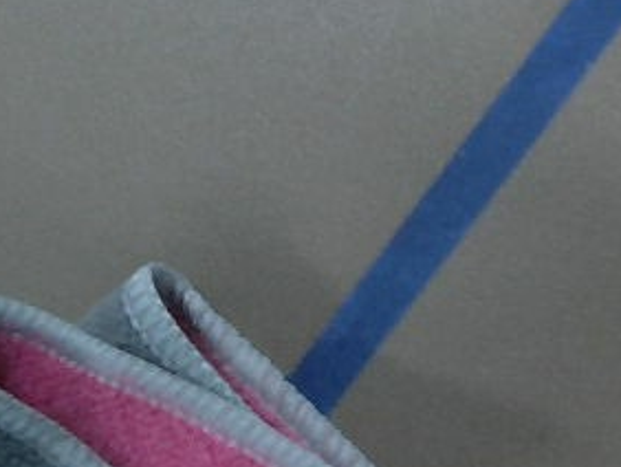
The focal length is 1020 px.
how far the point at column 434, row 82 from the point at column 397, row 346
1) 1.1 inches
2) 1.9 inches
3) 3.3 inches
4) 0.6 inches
2
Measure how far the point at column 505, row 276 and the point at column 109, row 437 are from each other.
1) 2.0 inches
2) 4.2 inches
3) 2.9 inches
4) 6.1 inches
3
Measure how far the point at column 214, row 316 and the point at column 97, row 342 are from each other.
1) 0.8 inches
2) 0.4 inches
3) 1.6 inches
1
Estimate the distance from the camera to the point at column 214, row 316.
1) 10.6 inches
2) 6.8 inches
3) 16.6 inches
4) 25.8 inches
2
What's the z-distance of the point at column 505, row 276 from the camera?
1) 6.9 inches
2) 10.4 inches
1
